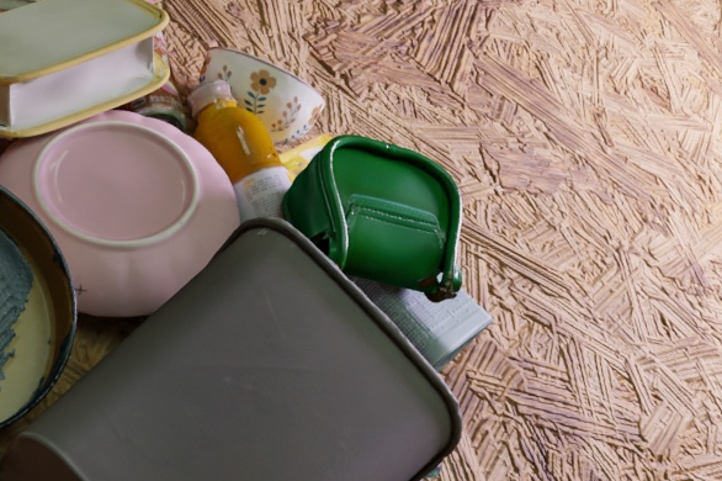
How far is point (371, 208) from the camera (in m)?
0.83
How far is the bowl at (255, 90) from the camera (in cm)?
98.8
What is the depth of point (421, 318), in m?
0.88
